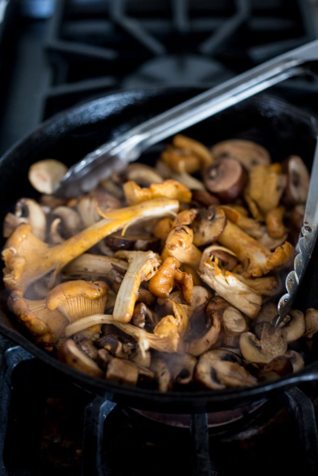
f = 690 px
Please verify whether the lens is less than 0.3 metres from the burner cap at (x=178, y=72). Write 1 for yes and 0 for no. 0
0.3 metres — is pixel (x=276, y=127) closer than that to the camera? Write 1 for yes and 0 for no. 0
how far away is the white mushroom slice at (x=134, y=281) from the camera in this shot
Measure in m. About 0.445 metres.
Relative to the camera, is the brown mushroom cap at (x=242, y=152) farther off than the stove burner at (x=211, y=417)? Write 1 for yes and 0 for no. 1
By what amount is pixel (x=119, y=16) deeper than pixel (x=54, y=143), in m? About 0.110 metres.
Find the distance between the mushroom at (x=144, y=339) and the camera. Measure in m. About 0.425 metres.
